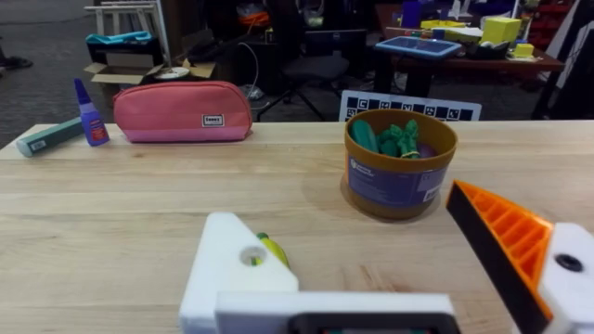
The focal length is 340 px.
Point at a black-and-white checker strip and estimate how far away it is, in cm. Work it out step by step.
Position in the image: (359, 101)
Endpoints: (341, 105), (481, 105)
Size in pixels = 481 - 341 = 140 px
Real size ≈ 64.9 cm
Distance from the camera = focal length · real size / size in pixels = 340 · 64.9 / 140 = 157.6 cm
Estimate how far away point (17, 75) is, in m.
3.913
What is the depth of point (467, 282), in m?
0.356
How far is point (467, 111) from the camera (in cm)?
157.4
